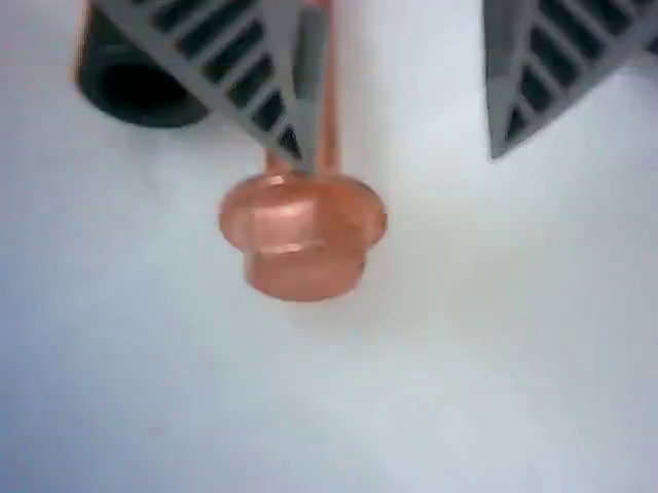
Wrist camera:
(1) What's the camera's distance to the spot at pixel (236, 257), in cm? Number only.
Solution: 16.1
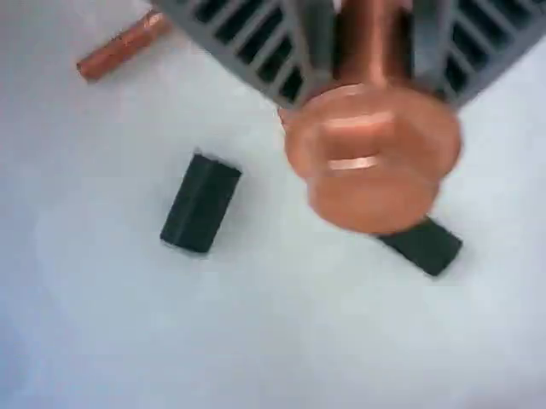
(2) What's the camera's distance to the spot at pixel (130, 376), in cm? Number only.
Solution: 30.5
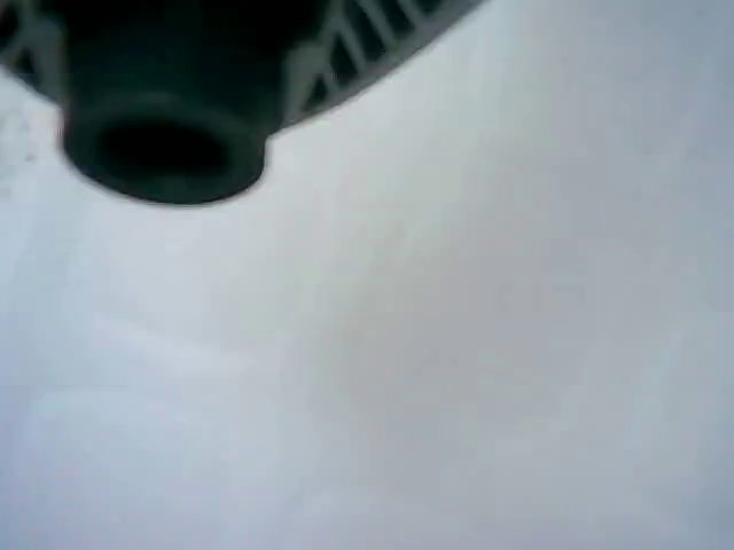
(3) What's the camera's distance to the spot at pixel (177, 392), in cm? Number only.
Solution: 25.8
